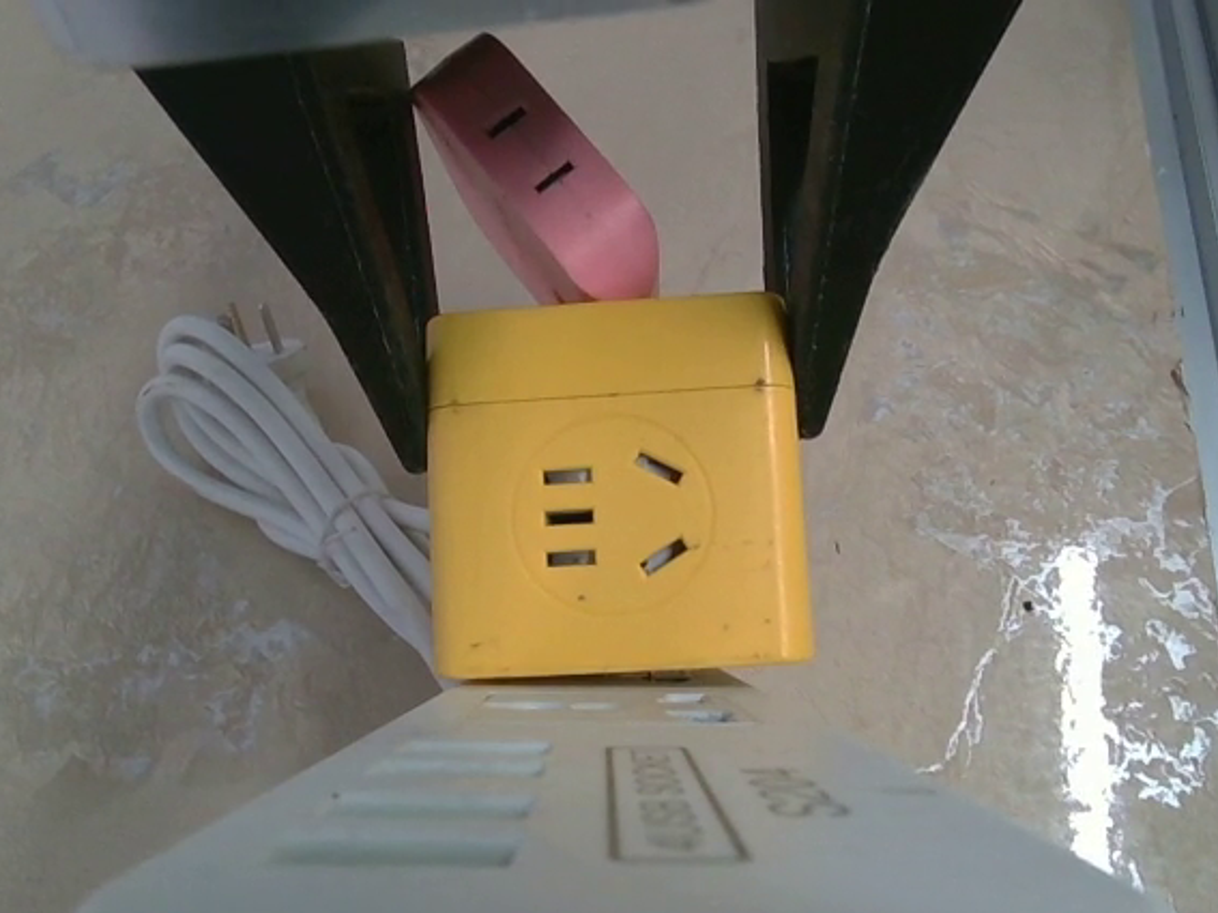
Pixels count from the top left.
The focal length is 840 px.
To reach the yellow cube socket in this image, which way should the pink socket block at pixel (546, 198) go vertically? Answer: down
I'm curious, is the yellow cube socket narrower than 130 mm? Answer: yes
